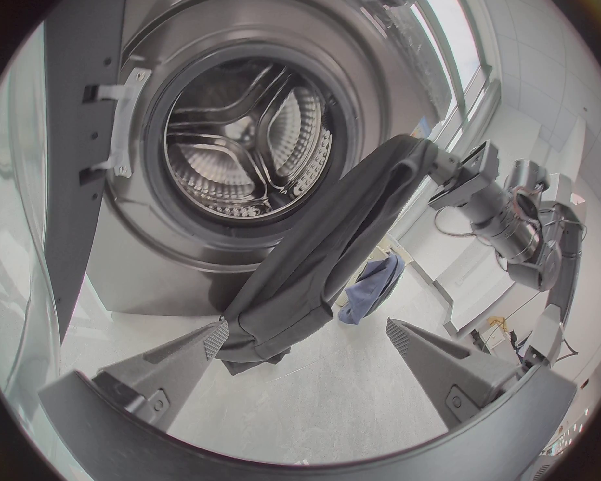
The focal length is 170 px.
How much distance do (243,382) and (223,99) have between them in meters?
0.742

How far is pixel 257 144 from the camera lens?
44.6cm

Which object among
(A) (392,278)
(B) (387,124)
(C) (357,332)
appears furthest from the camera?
(C) (357,332)

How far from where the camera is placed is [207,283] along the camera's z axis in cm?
33.8

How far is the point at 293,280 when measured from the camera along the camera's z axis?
20.4 cm

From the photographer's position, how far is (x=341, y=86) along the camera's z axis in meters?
0.176

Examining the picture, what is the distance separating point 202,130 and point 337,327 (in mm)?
859

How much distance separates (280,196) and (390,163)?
1.556 feet

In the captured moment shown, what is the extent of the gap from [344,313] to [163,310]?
2.102ft

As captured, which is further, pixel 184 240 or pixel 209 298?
pixel 209 298

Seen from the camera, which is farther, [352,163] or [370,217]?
[352,163]

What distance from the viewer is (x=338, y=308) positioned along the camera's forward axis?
29.92 inches

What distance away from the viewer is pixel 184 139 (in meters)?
0.362

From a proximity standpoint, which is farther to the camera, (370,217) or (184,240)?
(184,240)

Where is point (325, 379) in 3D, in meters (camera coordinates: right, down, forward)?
(0.082, 0.468, 0.467)

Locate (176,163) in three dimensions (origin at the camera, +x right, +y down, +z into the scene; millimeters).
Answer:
(-347, -213, 379)

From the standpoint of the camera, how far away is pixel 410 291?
1423 mm

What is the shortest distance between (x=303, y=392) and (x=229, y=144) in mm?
761

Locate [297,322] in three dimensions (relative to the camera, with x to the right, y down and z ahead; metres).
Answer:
(-0.004, 0.106, 0.206)

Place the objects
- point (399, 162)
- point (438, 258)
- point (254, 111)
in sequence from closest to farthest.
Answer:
1. point (399, 162)
2. point (254, 111)
3. point (438, 258)

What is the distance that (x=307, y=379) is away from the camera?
44.3cm

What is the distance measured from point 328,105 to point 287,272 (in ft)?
0.837

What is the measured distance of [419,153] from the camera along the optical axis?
0.138m
